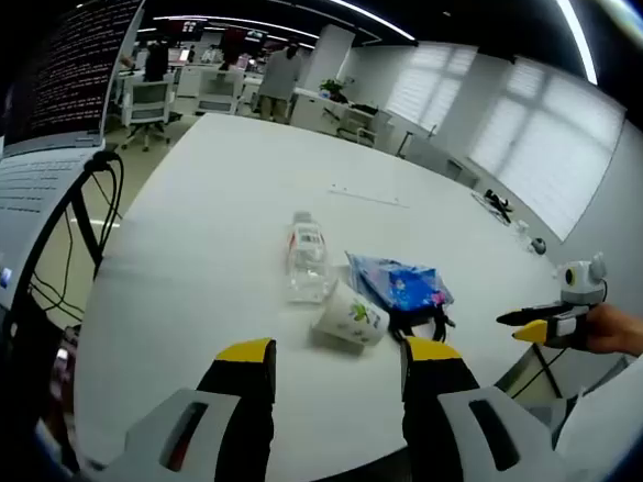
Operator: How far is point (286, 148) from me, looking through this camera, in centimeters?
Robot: 77.4 centimeters
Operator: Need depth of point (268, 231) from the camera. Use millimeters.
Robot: 422 millimeters
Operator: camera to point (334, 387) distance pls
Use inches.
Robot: 9.6 inches
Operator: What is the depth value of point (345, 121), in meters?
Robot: 3.325 meters
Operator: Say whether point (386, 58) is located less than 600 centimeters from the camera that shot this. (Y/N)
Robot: Y
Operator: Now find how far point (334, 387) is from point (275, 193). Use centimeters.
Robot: 41.8 centimeters
